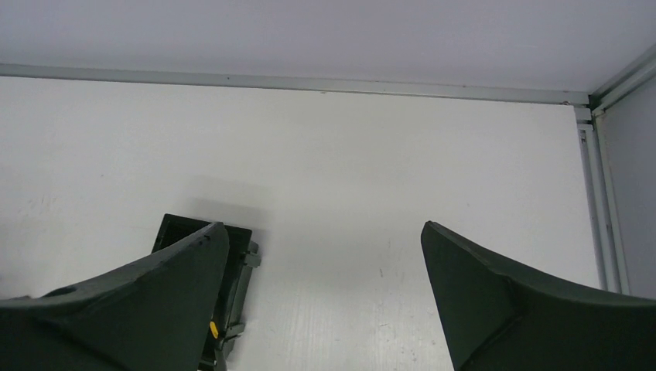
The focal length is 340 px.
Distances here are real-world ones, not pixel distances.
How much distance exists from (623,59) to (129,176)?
30.14 inches

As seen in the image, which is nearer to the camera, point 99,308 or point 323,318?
point 99,308

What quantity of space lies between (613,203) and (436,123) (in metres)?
0.30

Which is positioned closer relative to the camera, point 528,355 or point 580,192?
point 528,355

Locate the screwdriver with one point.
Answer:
(213, 328)

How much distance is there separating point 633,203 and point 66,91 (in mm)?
946

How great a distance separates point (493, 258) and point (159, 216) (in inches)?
20.28

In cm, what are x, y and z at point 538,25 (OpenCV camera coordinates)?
(27.0, -21.0, 42.4)

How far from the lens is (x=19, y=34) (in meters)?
0.53

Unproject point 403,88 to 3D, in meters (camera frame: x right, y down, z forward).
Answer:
(0.125, -0.167, 0.556)

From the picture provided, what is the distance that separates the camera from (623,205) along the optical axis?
500 mm

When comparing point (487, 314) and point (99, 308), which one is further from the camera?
point (487, 314)

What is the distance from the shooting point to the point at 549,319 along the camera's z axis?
6.5 cm

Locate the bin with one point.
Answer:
(179,229)

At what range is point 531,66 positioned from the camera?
19.68 inches

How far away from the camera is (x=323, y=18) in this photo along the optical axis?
1.454ft

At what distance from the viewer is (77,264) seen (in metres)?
0.49

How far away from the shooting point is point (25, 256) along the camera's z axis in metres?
0.50

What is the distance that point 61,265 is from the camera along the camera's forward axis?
0.50 metres
